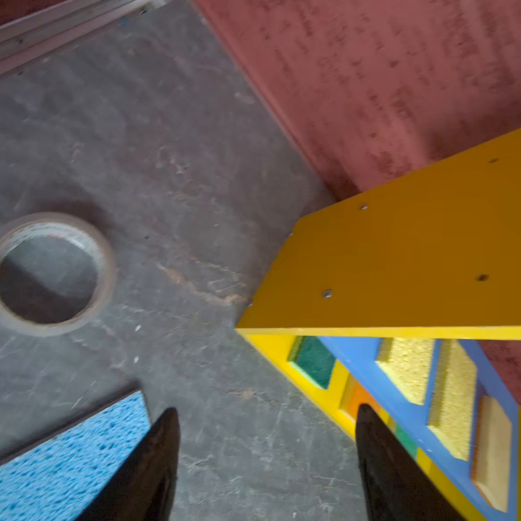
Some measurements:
How far apart sideways are the gripper tips and the grey tape roll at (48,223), and in what direction (inches)?
Answer:
The left/right displacement of the grey tape roll relative to the tool tip is 6.9 inches to the left.
How far does the arm still need to advance before the fingertips are even with the grey tape roll (inches)?
Answer:
The approach-axis offset between the TCP and the grey tape roll is 6.7 inches.
With depth held fixed, what translation aligns the gripper with the blue sponge at (48,482) (inches)?
Answer:
The lateral and vertical move bringing the gripper in line with the blue sponge at (48,482) is 6.8 inches to the left and 6.9 inches down.
Lateral shift needed to align the end effector with the tan sponge at (403,359) (inches)?
Answer:
The lateral offset of the tan sponge at (403,359) from the gripper fingertips is 5.8 inches to the right.
please estimate depth for the blue sponge at (48,482)
(in inches)
Answer:
The blue sponge at (48,482) lies at roughly 9.5 inches from the camera.
